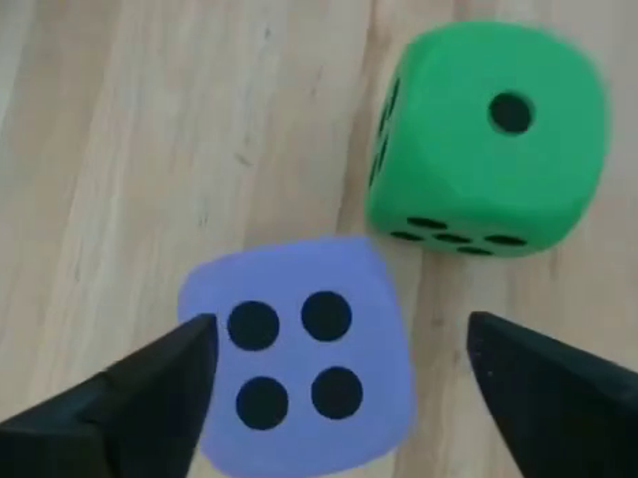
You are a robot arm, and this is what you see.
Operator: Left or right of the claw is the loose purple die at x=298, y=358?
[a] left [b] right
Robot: a
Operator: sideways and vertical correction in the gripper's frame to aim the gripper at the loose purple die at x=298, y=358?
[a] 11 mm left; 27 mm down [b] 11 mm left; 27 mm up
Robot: a
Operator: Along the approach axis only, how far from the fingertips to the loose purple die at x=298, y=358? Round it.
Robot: 1 inch
